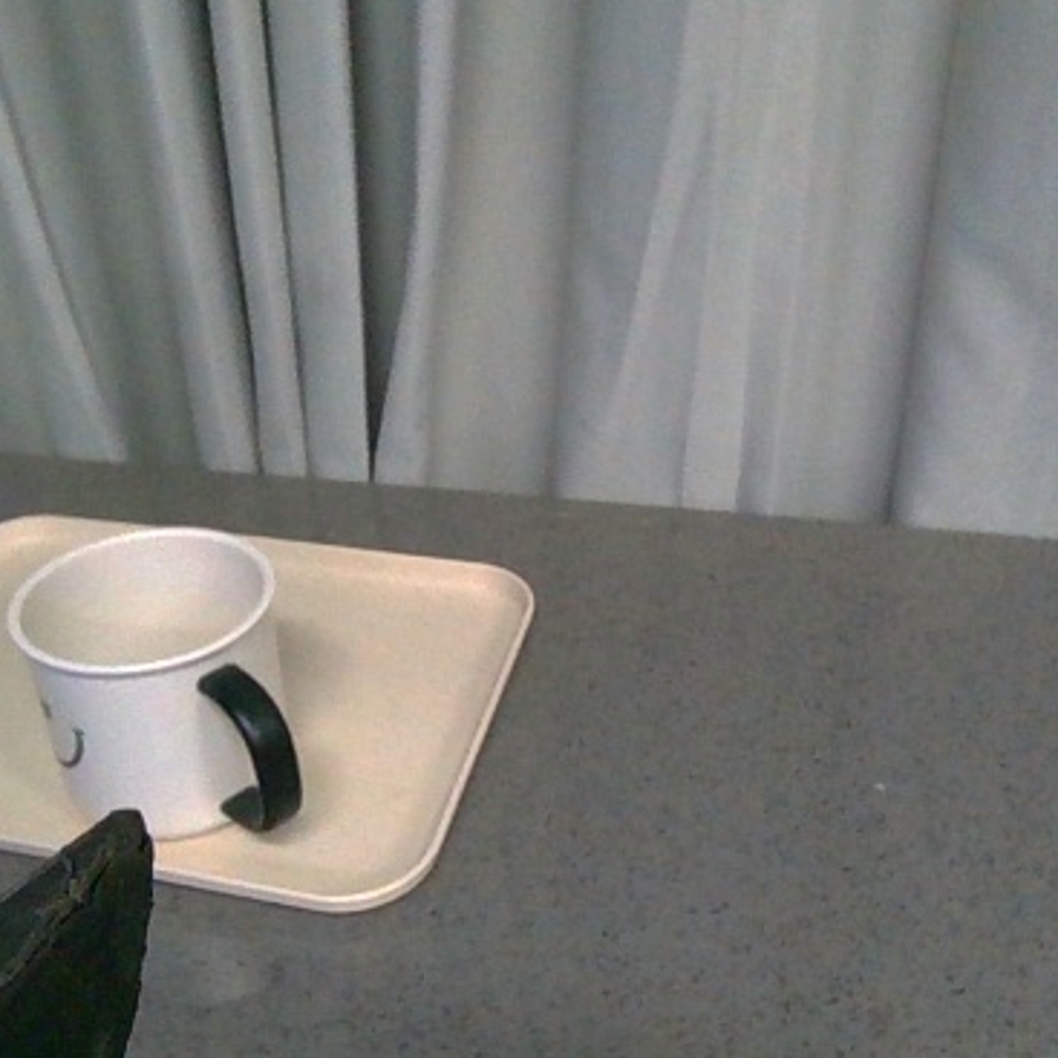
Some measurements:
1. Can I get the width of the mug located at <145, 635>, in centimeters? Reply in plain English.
A gripper closing on the mug located at <145, 635> needs an opening of about 8.1 cm.
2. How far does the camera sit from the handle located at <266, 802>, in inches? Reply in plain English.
The handle located at <266, 802> lies at roughly 15.7 in from the camera.
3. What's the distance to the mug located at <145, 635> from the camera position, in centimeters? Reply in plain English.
In this image, the depth of the mug located at <145, 635> is roughly 46.1 cm.
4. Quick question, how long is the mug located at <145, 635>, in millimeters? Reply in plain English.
The longest measurement of the mug located at <145, 635> is around 119 mm.
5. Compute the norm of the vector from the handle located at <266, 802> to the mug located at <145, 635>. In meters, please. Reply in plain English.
A string stretched from the handle located at <266, 802> to the mug located at <145, 635> would measure 0.105 m.
